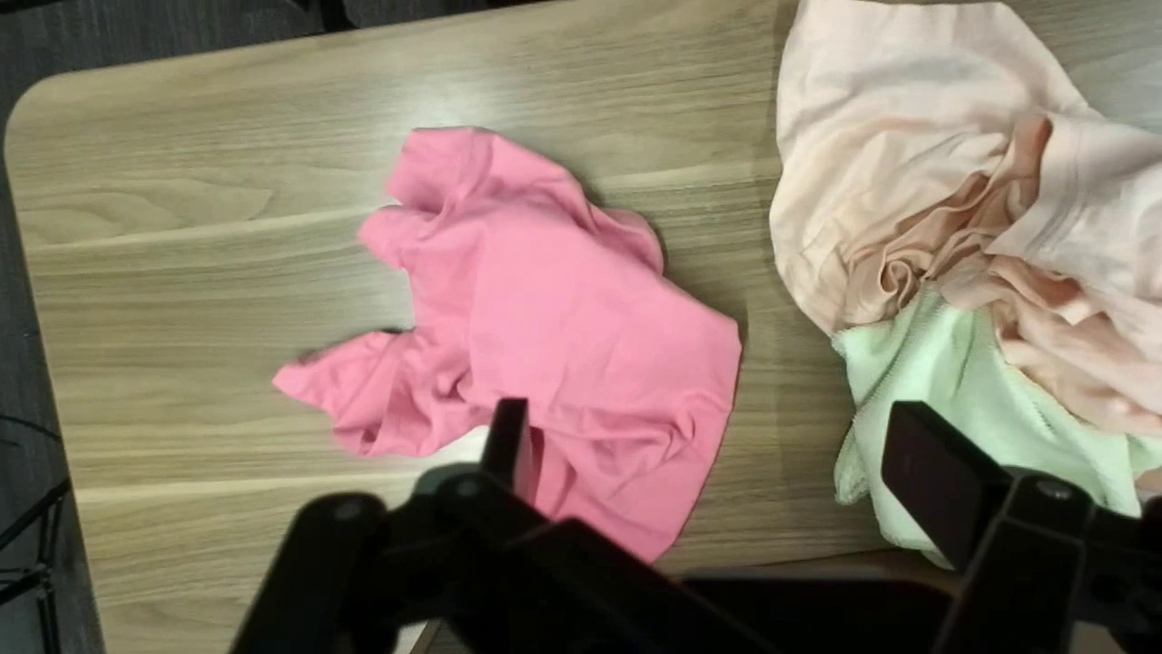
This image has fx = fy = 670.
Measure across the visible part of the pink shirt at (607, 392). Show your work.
Real size ≈ 21.4 cm
Endpoints: (410, 283), (716, 453)
Size in the image = √((716 − 410)² + (453 − 283)²) = 350 px
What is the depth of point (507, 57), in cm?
40.5
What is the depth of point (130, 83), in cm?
43.0
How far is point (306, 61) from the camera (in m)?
0.42
